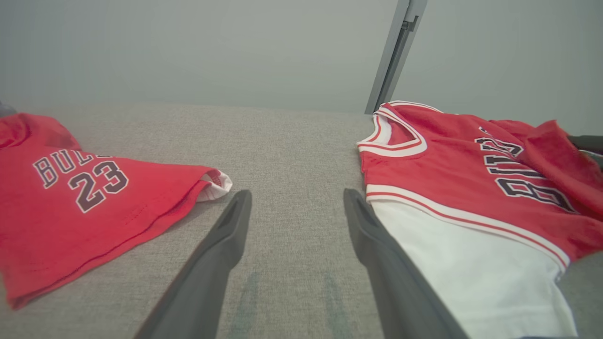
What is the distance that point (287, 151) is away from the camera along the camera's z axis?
250 millimetres

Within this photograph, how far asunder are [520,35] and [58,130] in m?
0.912

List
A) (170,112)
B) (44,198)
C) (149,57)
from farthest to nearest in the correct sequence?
(149,57) > (170,112) > (44,198)

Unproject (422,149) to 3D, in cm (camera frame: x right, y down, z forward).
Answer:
(13.9, -1.5, 26.4)

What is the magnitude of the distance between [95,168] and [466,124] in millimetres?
396

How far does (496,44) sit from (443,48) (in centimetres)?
14.6

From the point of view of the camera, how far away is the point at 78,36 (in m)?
0.454

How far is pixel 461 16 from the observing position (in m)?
0.540

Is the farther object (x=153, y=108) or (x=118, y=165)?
(x=153, y=108)

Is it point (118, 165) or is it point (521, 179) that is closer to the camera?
point (118, 165)

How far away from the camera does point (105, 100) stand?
544 mm

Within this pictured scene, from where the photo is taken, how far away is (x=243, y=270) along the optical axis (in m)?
0.143

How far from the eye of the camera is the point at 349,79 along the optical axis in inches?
24.00

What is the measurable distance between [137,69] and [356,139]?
52.2cm

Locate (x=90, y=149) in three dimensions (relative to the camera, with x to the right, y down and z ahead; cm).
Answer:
(-20.7, -1.4, 22.5)

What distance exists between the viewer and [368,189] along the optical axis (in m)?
0.199

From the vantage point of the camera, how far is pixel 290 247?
158 millimetres

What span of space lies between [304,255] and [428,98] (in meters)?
0.680

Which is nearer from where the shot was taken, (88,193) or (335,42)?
(88,193)

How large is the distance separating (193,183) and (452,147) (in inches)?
11.00

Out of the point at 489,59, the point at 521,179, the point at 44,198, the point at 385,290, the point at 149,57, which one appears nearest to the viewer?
the point at 385,290

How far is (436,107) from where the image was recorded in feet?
2.264

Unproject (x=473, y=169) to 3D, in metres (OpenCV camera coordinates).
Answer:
(0.182, 0.007, 0.241)
